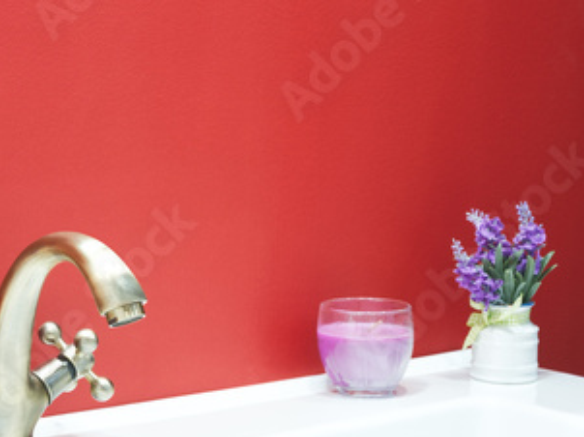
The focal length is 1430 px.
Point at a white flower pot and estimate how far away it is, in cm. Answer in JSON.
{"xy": [507, 350], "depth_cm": 116.6}
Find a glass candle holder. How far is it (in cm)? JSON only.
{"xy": [366, 345], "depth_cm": 111.3}
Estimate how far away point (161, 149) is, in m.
1.078
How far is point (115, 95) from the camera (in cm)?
105.3
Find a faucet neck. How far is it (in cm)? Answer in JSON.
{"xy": [28, 292], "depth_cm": 95.9}
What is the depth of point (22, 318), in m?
0.962
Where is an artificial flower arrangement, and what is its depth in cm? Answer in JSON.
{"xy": [501, 267], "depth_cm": 116.0}
